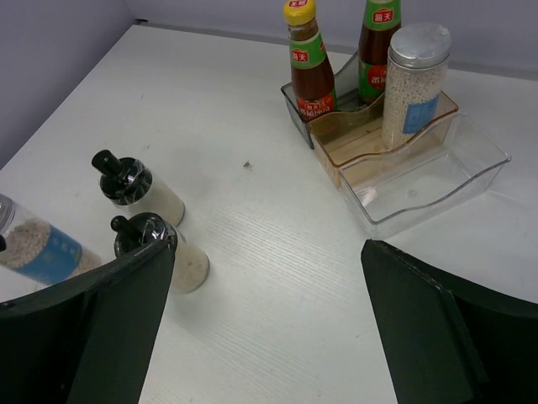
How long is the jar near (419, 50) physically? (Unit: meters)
I'd put the jar near (419, 50) at 0.134 m.
